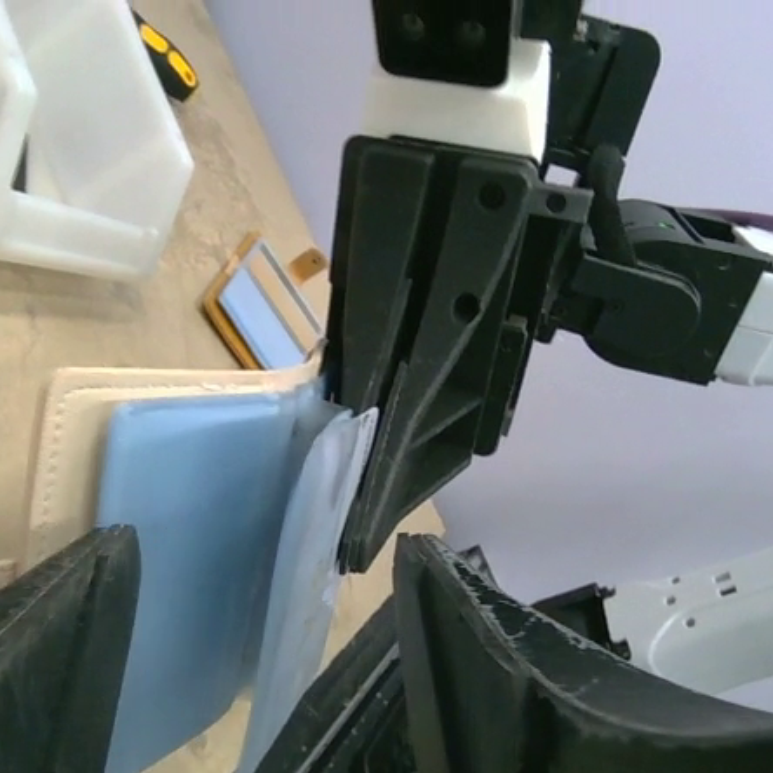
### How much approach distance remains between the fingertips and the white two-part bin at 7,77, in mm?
200 mm.

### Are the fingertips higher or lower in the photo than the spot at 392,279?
Lower.

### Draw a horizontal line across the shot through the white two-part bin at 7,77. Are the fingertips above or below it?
Below.

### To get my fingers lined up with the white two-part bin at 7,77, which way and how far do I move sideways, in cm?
10 cm left.

